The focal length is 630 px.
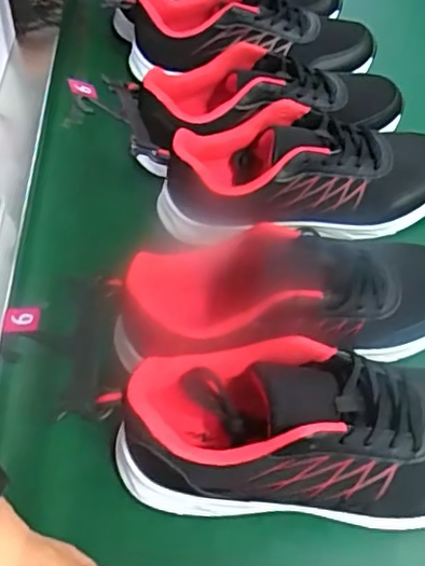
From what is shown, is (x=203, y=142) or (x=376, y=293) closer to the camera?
(x=376, y=293)

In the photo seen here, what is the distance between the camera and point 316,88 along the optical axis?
1.893ft

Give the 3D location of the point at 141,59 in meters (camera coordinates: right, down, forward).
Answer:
(-0.077, -0.243, 0.680)

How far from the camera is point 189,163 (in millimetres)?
508

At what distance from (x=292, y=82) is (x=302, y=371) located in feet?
0.93

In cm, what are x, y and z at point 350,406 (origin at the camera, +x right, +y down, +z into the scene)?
(8.5, 7.6, 38.8)

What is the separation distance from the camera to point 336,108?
1.914 ft

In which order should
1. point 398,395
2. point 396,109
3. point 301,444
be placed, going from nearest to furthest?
point 301,444 < point 398,395 < point 396,109

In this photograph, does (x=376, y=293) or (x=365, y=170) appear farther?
(x=365, y=170)

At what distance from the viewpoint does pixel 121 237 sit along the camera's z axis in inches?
25.97

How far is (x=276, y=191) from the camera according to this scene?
51.3 cm

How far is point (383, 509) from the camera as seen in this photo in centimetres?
39.2

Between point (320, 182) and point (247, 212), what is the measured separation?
0.07 metres

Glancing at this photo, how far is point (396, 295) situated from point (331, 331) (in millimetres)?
58

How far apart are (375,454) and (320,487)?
3.8 cm

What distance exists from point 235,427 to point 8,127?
17.03 inches

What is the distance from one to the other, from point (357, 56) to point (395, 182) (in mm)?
200

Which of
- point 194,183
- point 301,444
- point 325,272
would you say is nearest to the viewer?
point 301,444

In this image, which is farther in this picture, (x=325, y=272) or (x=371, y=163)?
(x=371, y=163)

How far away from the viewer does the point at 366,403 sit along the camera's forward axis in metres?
0.39

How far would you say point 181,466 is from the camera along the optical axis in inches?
14.84

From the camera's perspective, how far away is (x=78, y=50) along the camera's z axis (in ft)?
2.48

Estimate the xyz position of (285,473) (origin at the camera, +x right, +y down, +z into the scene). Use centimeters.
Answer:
(4.3, 11.1, 37.2)
